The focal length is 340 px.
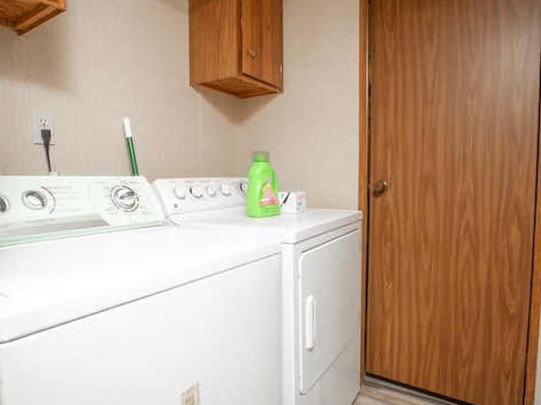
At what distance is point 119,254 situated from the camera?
0.84 meters

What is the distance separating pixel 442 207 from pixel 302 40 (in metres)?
1.25

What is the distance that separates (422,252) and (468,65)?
959mm

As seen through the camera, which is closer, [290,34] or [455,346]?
[455,346]

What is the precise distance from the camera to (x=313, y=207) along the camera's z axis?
2.06m

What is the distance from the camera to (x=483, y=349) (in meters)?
1.64

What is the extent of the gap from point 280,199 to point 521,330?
1.29m

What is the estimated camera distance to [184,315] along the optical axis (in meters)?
0.76

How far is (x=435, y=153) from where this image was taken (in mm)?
1711

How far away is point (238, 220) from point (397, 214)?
0.92 meters

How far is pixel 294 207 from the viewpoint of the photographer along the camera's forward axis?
165 cm

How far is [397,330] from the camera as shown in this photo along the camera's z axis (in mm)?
1854

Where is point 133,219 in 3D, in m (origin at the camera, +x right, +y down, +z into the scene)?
(-0.50, 0.06, 1.27)

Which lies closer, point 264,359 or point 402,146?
point 264,359

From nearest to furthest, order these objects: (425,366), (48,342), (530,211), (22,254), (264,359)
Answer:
1. (48,342)
2. (22,254)
3. (264,359)
4. (530,211)
5. (425,366)

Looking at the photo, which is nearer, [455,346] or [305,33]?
[455,346]

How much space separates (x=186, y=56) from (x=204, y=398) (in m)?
1.66

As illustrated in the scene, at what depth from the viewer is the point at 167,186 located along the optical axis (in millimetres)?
1447

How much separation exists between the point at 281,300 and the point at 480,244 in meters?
1.12

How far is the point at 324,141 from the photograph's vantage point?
200 cm

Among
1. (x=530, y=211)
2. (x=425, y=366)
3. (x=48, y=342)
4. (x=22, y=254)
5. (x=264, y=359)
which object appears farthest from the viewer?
(x=425, y=366)

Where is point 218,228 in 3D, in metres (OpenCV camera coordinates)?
(-0.19, 0.10, 1.26)

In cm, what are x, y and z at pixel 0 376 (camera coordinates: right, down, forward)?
(-39, 25, 50)
